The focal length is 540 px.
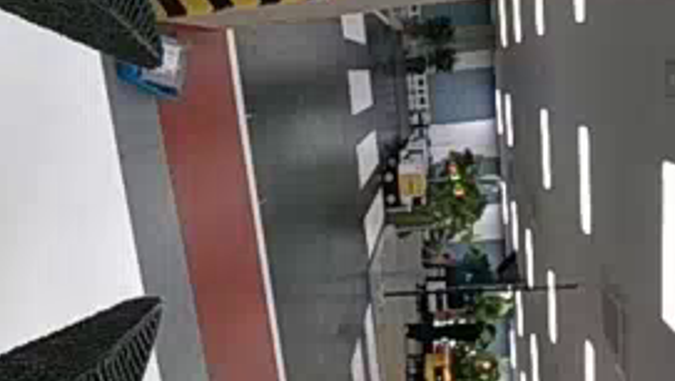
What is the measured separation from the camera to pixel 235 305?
281.2 cm

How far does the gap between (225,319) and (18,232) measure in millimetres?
2380

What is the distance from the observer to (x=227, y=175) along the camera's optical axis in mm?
2862

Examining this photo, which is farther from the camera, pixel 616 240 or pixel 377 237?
pixel 377 237

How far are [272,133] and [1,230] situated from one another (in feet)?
10.744

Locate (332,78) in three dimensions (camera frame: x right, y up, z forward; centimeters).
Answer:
(-4.6, 118.9, 571.6)

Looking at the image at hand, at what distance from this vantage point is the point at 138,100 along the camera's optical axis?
6.738 feet

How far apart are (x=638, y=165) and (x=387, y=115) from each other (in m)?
5.816

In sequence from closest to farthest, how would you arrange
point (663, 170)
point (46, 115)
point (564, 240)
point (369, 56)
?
point (46, 115) < point (663, 170) < point (564, 240) < point (369, 56)

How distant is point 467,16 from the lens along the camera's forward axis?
34.997 feet

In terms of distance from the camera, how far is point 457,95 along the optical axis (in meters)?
10.643

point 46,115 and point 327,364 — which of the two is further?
point 327,364

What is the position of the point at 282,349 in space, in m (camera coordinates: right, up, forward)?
(-0.344, -1.016, 3.476)

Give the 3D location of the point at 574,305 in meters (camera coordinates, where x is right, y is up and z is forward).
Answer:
(3.195, -1.548, 7.120)

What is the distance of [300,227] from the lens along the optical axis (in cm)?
411.0

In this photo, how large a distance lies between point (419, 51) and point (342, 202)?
629.4 centimetres

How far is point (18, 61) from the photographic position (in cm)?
41.5

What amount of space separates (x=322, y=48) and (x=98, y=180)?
500.6 cm

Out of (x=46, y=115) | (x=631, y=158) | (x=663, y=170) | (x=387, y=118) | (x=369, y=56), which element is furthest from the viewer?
(x=387, y=118)

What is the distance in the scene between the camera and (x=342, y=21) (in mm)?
6543

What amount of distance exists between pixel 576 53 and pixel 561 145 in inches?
62.49

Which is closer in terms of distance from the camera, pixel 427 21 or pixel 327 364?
pixel 327 364

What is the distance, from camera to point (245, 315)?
2948 mm
